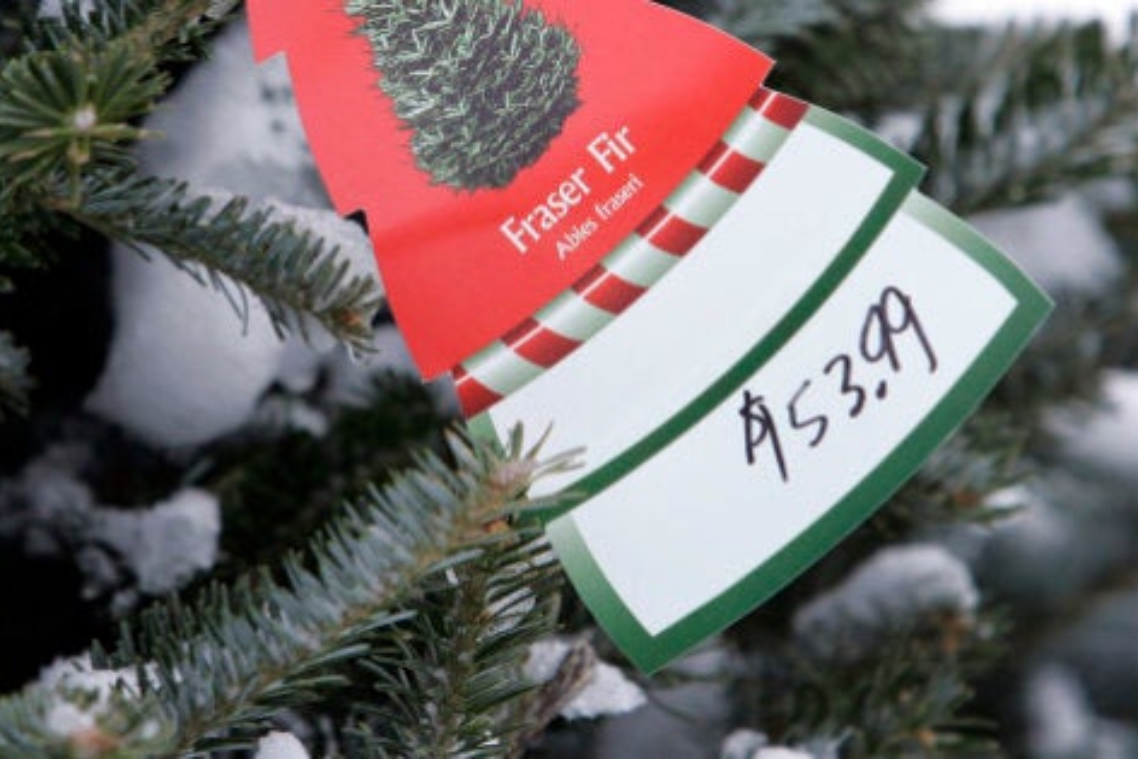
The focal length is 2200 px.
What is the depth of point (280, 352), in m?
0.397
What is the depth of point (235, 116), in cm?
38.7
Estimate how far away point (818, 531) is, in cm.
35.3
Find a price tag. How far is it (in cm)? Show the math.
Location: (767, 389)
Endpoints: (579, 591), (941, 210)
Size in pixels = √((941 − 579)² + (591 − 210)²) = 526 px
Actual size ≈ 8.5 cm
Depth = focal length × actual size / size in pixels = 2200 × 8.5 / 526 = 35.6 cm
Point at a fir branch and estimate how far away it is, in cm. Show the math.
Location: (237, 251)
Endpoints: (90, 186), (374, 314)
Size in pixels = √((374 − 90)² + (314 − 186)²) = 312 px
Actual size ≈ 4.8 cm
Depth = focal length × actual size / size in pixels = 2200 × 4.8 / 312 = 33.8 cm
